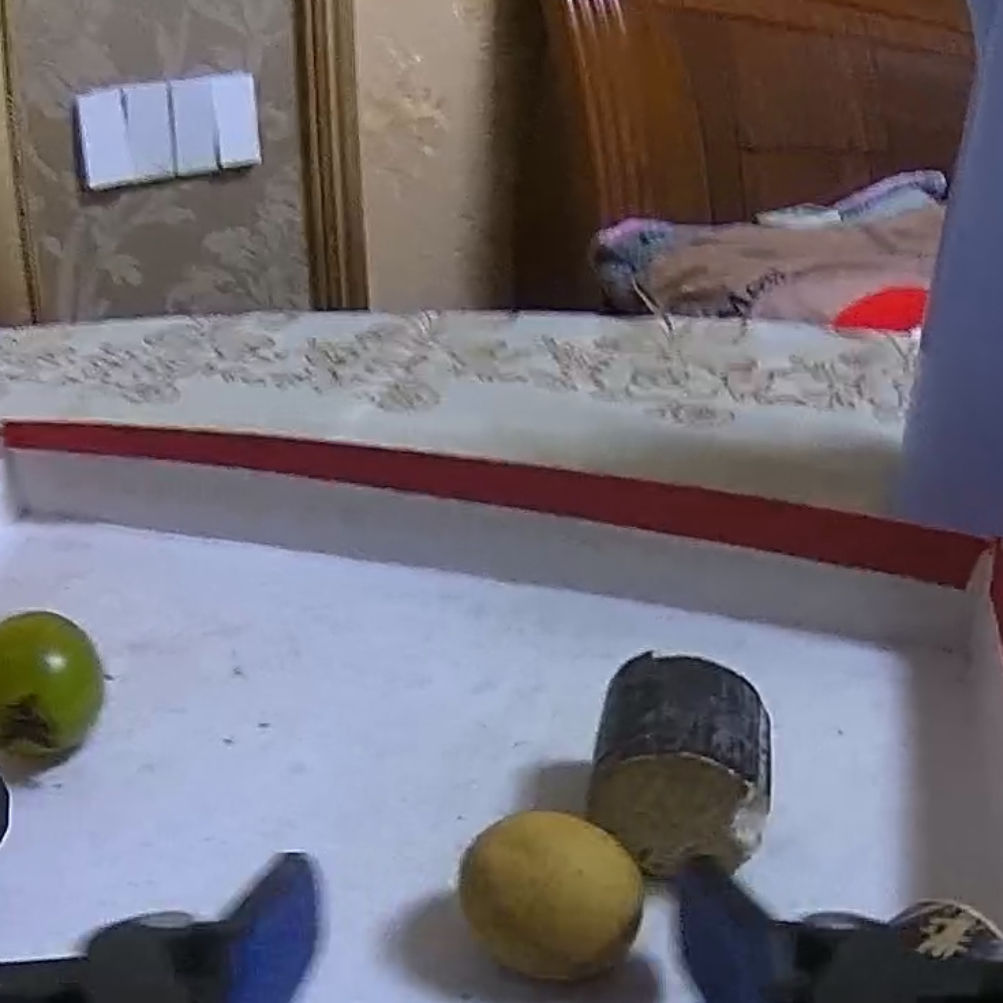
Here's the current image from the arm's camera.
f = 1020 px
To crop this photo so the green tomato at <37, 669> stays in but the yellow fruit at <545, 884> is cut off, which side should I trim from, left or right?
right

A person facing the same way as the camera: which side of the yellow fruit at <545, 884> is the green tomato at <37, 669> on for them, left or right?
left

